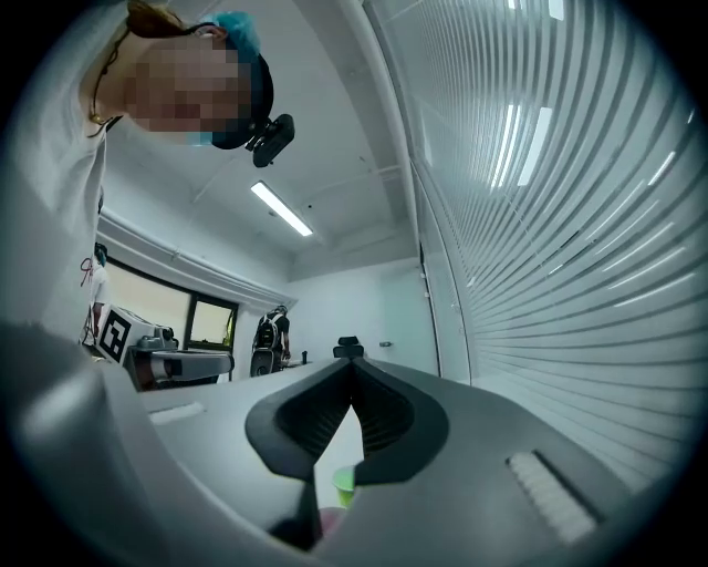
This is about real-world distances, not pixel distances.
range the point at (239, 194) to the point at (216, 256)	117.9 cm
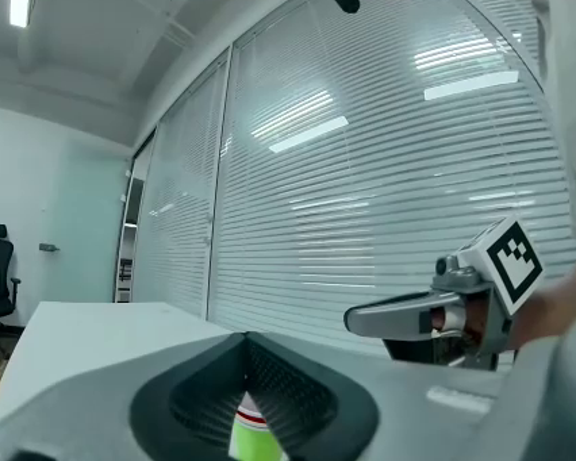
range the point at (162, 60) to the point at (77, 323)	303.7 cm
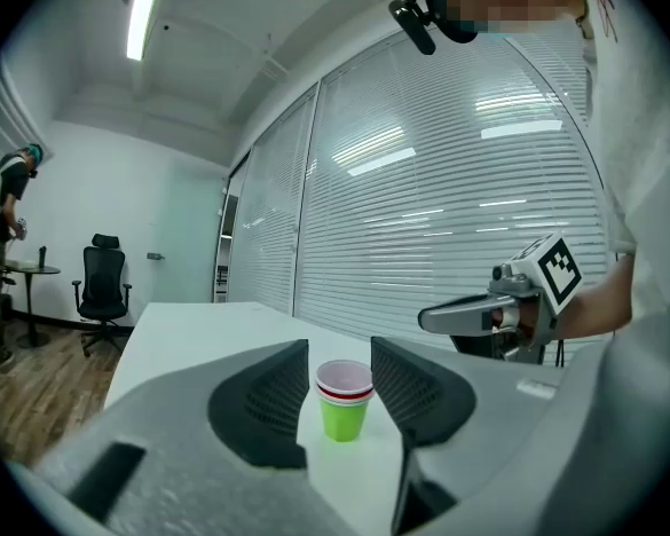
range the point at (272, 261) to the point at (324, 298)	45.9 cm
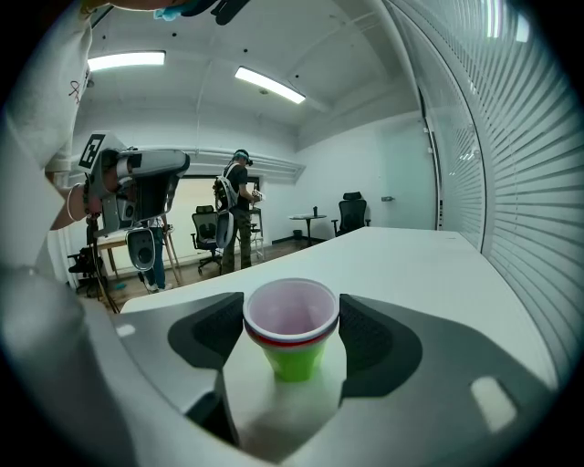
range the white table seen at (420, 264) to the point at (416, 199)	221.9 cm
